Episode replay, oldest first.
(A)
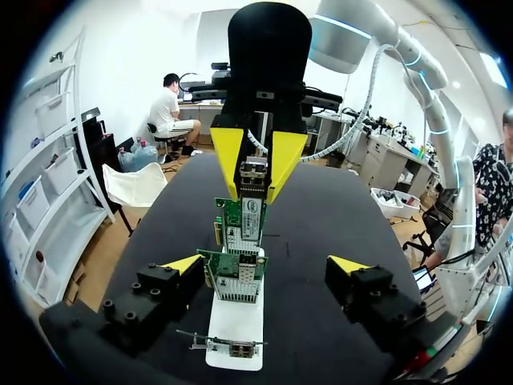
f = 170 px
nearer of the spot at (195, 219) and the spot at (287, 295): the spot at (287, 295)
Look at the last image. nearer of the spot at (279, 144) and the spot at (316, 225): the spot at (279, 144)
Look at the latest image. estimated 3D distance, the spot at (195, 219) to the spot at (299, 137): 0.315 m
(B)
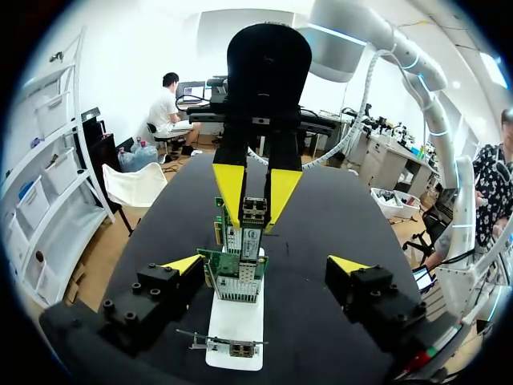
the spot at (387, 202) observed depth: 1.528 m
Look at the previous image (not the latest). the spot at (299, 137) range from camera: 0.131 m
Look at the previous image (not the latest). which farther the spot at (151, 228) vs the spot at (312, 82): the spot at (312, 82)
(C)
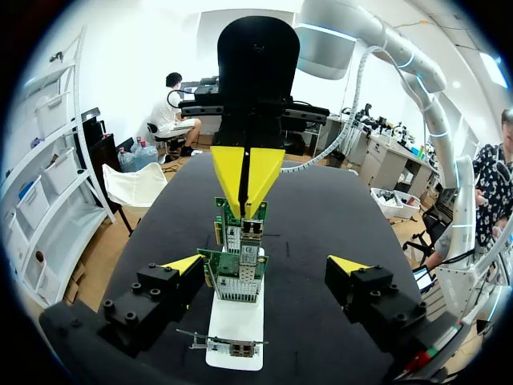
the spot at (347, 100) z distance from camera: 2.288 m
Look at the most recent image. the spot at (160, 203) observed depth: 0.384 m
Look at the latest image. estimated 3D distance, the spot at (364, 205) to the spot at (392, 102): 3.046 m
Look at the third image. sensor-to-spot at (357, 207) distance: 0.464 m
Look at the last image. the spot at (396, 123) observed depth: 2.216 m
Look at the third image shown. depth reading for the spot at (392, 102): 2.034 m
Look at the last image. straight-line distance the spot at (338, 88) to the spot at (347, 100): 0.272 m
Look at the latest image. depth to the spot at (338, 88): 2.181 m
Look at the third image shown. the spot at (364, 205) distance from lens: 0.480 m
